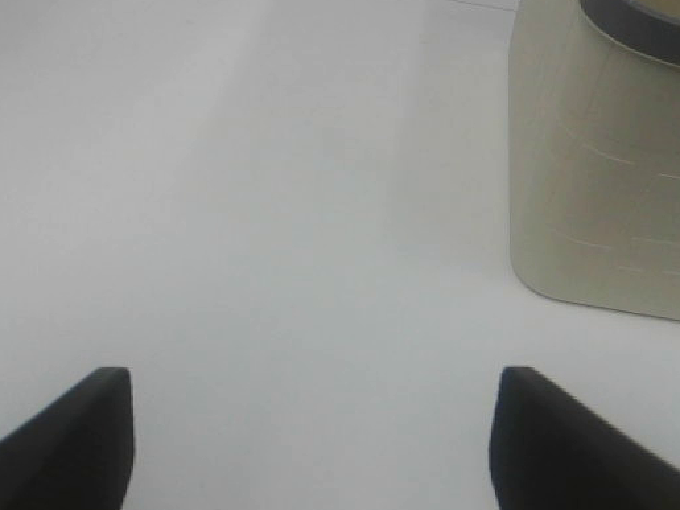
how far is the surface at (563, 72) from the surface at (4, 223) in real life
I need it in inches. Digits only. 13.6
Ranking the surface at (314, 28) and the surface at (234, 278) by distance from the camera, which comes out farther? surface at (314, 28)
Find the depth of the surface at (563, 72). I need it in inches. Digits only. 12.6
